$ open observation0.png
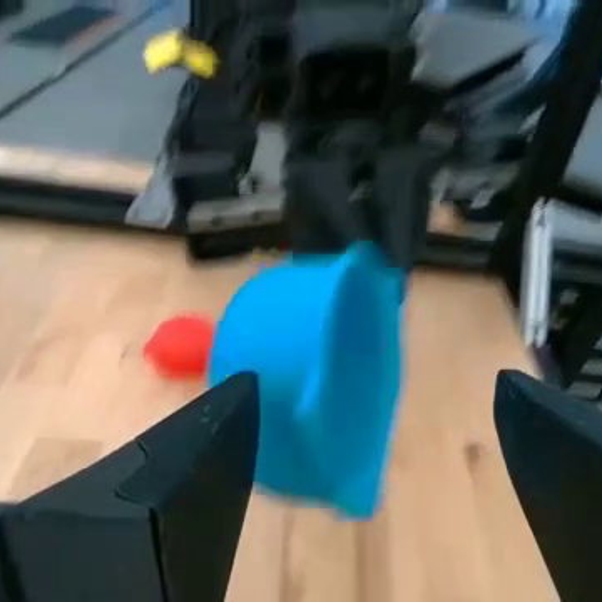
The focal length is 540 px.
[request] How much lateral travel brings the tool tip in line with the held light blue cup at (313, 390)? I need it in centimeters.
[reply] 1.3 centimeters left
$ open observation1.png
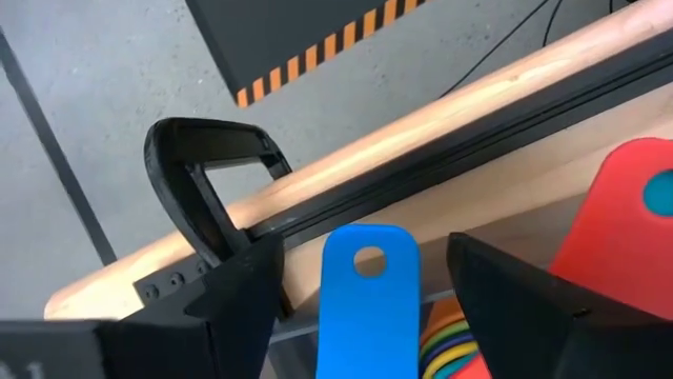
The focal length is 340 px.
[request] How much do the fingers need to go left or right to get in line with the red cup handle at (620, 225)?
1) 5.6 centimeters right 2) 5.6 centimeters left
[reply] 1) 5.6 centimeters right
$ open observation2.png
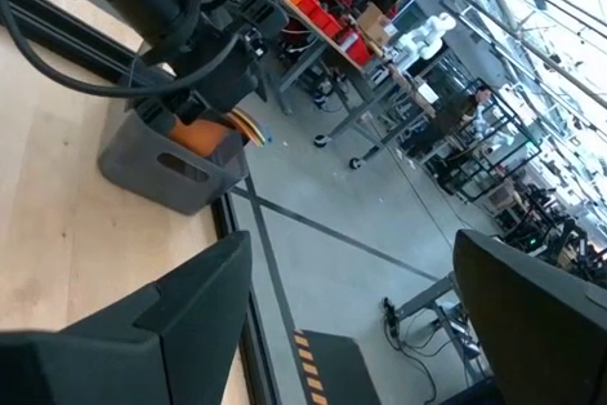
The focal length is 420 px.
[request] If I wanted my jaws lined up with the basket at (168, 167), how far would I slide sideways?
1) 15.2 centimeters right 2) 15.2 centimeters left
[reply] 2) 15.2 centimeters left
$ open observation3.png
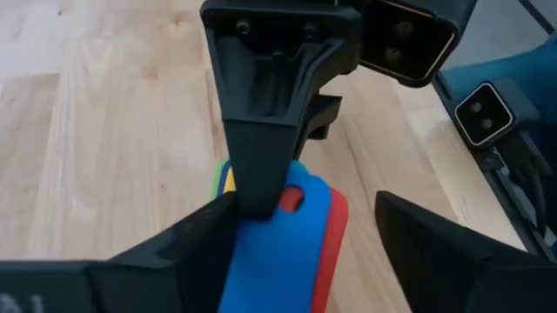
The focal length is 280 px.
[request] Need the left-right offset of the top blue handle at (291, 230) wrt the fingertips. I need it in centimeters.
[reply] 0.6 centimeters left
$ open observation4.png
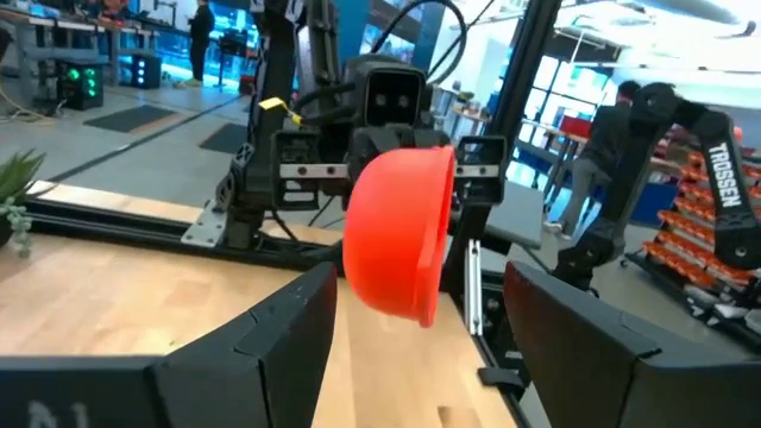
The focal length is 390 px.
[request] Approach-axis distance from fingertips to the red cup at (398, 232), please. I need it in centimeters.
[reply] 1.1 centimeters
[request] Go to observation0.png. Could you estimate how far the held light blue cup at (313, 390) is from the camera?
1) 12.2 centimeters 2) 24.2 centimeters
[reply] 1) 12.2 centimeters
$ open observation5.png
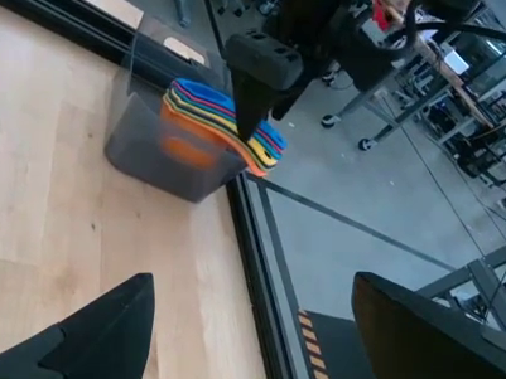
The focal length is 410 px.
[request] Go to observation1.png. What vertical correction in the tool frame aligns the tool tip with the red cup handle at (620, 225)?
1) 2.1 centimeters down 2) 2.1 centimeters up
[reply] 2) 2.1 centimeters up
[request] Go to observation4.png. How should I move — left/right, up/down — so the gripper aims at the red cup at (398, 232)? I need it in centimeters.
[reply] 0.6 centimeters left and 1.2 centimeters up
